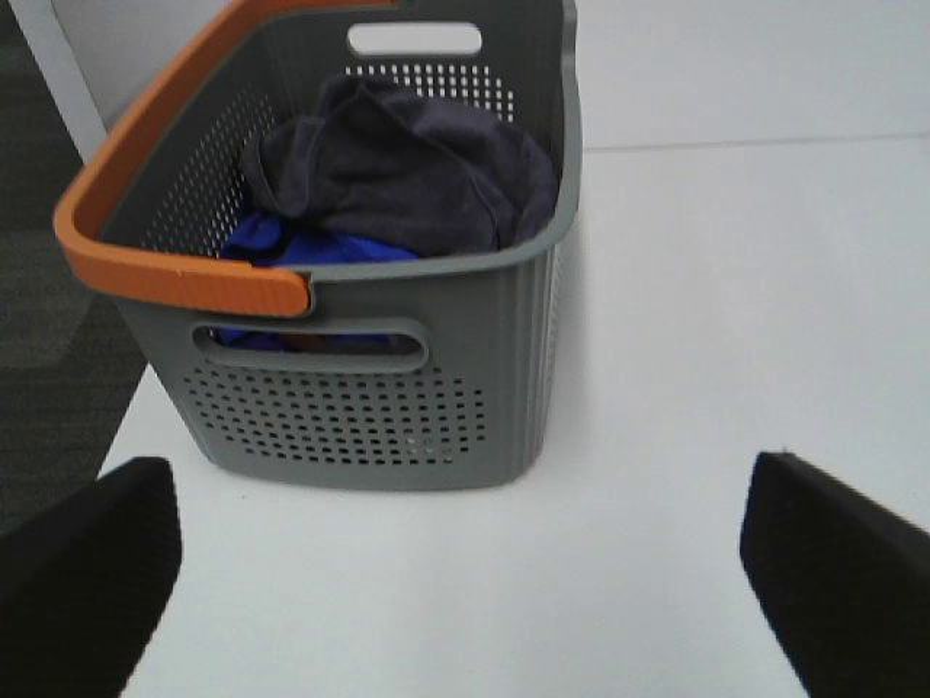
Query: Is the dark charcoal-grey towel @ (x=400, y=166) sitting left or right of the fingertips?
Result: Easy: left.
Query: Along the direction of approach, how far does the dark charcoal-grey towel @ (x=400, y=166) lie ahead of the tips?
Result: 434 millimetres ahead.
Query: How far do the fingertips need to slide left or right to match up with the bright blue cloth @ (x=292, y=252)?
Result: From here, 120 millimetres to the left.
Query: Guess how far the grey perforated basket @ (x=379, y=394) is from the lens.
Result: It's about 382 millimetres away.
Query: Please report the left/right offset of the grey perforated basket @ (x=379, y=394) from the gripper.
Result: 40 millimetres to the left, more or less.
